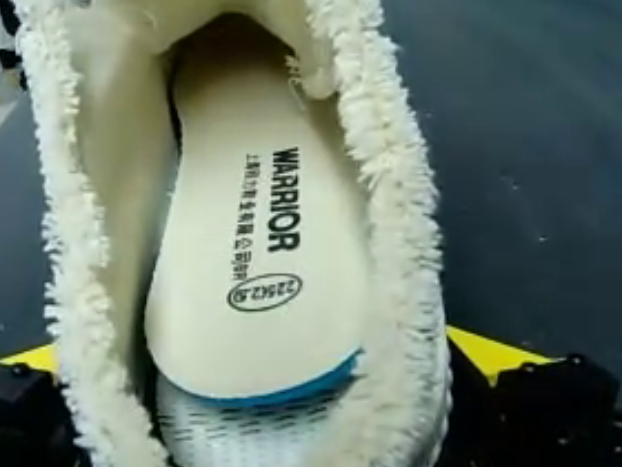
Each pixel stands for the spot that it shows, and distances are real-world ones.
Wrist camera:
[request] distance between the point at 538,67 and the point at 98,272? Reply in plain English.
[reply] Around 0.239 m, point to point.
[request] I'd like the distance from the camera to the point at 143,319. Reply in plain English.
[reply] 0.101 m, roughly.
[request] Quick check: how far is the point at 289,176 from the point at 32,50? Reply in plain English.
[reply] Around 0.072 m.
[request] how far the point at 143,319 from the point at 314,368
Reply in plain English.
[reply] Just about 0.042 m.
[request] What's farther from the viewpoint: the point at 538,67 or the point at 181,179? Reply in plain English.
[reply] My answer is the point at 538,67.
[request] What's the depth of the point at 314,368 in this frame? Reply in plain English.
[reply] Roughly 0.085 m.
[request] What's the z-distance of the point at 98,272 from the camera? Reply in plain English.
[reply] Roughly 0.084 m.
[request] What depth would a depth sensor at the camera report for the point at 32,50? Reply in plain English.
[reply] 0.087 m from the camera.
